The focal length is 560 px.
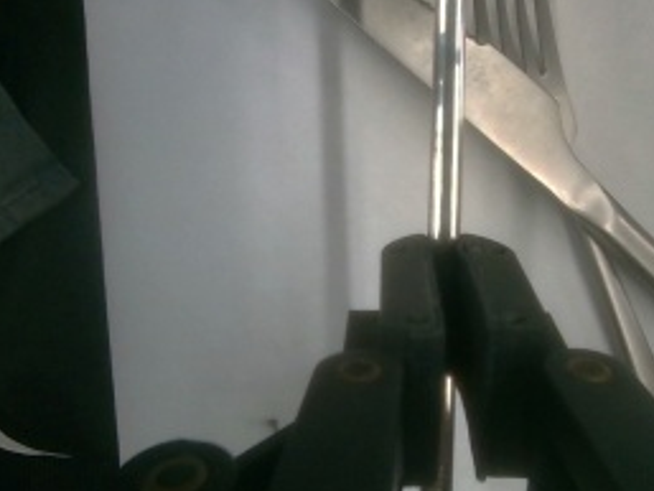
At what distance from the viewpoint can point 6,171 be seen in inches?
8.23

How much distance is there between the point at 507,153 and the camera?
0.146 metres

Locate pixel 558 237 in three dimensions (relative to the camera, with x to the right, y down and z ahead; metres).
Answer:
(0.071, -0.002, 0.162)

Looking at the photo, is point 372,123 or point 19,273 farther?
point 19,273

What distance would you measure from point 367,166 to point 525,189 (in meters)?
0.048

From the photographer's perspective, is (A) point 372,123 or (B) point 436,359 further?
(A) point 372,123

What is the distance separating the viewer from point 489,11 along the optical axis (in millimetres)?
155

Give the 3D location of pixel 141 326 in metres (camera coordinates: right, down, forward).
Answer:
(-0.053, 0.024, 0.168)

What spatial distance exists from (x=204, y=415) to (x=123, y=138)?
0.084m

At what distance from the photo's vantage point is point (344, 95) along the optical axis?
0.523 feet

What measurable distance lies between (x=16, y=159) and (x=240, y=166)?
0.320ft

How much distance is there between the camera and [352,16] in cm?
14.1

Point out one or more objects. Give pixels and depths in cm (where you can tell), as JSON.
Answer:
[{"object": "serrated steel table knife", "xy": [530, 128], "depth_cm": 14.5}, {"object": "thin shiny steel rod", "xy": [441, 90]}]

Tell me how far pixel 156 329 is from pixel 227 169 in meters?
0.051

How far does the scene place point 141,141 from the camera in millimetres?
163

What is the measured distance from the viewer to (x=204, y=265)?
16.6 cm

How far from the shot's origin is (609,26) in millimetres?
155

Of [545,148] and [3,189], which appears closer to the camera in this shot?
[545,148]
